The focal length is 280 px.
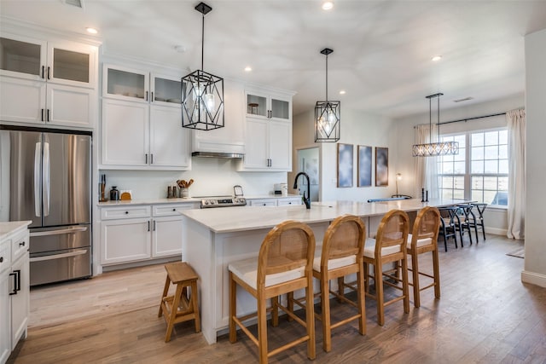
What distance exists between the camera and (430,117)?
6.70 meters

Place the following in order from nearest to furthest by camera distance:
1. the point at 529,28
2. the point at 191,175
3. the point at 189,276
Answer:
1. the point at 189,276
2. the point at 529,28
3. the point at 191,175

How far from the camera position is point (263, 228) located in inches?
79.4

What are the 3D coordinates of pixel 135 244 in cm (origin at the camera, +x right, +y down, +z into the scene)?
(-181, 82, 365)

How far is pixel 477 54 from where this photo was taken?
3648 mm

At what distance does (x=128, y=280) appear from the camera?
3.28m

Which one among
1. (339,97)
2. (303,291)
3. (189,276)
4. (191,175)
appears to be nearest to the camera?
(189,276)

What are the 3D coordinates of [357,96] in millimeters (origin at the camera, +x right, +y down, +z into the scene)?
(1682, -1707, 5562)

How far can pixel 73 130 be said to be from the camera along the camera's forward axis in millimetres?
3303

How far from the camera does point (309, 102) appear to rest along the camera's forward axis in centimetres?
601

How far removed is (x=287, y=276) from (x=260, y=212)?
3.05 ft

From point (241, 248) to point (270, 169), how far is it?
3.06 meters

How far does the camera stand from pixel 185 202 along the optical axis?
3.96 meters

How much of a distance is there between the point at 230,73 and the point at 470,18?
3.06m

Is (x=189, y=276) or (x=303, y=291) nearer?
(x=189, y=276)

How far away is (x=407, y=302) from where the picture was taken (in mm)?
2455

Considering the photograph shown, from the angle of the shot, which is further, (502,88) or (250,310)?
(502,88)

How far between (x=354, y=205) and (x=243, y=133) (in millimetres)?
2331

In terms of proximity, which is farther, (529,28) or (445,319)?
(529,28)

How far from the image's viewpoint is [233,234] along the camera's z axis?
2096 mm

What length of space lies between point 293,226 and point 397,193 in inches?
264

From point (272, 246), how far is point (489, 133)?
6.42 meters

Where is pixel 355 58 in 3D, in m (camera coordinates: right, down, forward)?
(1.10, -1.66, 3.72)
